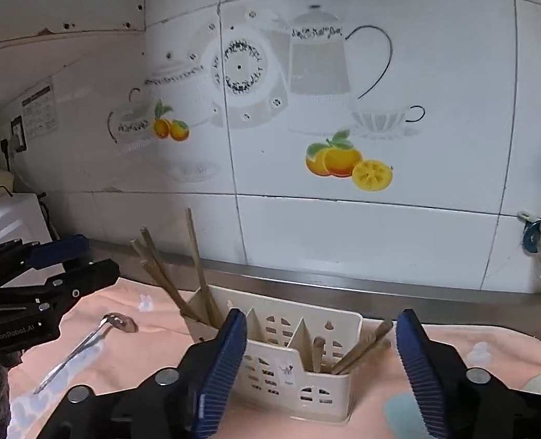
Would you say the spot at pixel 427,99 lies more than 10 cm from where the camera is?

yes

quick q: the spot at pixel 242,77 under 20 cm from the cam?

no

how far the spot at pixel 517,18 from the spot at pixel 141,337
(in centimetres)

I'd say 67.7 cm.

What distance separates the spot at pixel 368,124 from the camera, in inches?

It's roughly 12.5 in from the lens.

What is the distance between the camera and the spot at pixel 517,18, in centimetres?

Somewhere near 19.9 cm.

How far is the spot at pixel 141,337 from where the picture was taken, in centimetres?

Roughly 48.4 cm.

